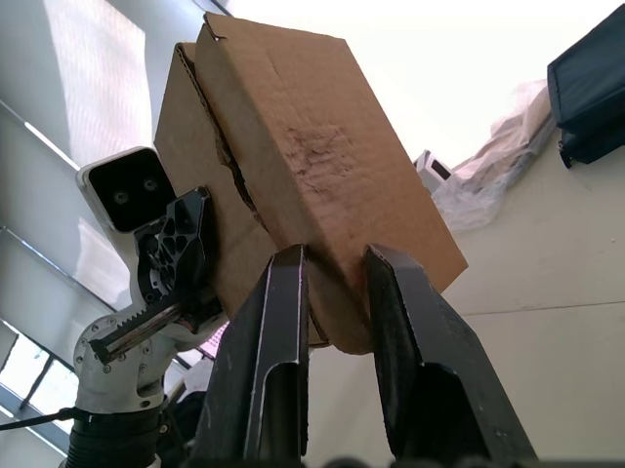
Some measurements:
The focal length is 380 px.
**Depth to pixel [104, 389], please.**
That's 25.9 centimeters.

**Find which of pixel [481, 357] and pixel [388, 222] lies farther from the camera.**
I think pixel [388, 222].

**Which is nearest the camera out of pixel [366, 270] and pixel [173, 93]?**
Going with pixel [366, 270].

**Pixel [163, 144] and pixel [373, 153]: which of them is farther from the lens?**
Pixel [163, 144] is further.

**Length of the straight line joining pixel [366, 270] and pixel [163, 144]?**
Just about 12.0 centimeters.

